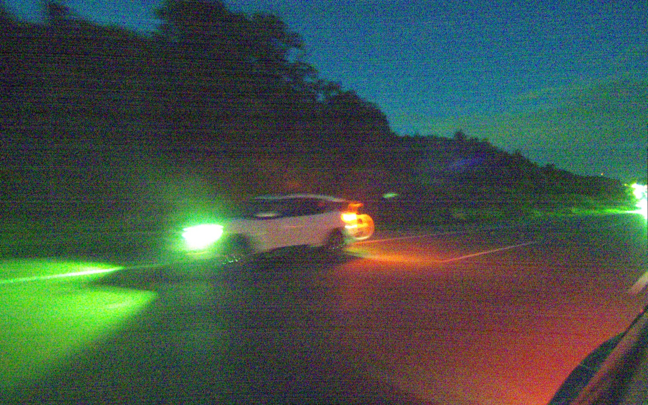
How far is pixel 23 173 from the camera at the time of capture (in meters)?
12.5

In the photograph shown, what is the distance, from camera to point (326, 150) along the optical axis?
3211cm

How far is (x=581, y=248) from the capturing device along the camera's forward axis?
10721mm

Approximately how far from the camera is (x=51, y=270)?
6.92 metres

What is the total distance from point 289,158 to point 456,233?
15.8 meters

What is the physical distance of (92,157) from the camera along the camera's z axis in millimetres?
15329

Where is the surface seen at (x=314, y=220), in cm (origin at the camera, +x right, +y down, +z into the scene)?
(-13, 50, 800)

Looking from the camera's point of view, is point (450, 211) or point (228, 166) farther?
point (450, 211)

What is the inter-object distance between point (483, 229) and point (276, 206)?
532 inches

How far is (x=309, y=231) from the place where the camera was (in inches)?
310

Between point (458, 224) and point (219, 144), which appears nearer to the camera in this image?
point (458, 224)

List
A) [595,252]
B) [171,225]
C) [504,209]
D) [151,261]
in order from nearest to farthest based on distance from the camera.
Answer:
1. [151,261]
2. [595,252]
3. [171,225]
4. [504,209]

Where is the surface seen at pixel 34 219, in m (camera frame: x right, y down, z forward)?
(-8.43, 0.59, 9.92)

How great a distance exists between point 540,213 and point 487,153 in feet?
128

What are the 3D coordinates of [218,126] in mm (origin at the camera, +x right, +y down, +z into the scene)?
(-8645, -5938, 28492)

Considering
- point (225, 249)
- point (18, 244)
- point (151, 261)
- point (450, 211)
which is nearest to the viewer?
point (225, 249)

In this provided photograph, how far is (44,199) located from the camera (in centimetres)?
1171

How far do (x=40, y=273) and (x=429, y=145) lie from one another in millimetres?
54468

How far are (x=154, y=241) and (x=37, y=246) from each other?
294 cm

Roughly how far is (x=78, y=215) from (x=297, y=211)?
887cm

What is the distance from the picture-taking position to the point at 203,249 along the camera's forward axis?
744 centimetres

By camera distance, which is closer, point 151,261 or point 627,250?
point 151,261

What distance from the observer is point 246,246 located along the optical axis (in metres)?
6.85
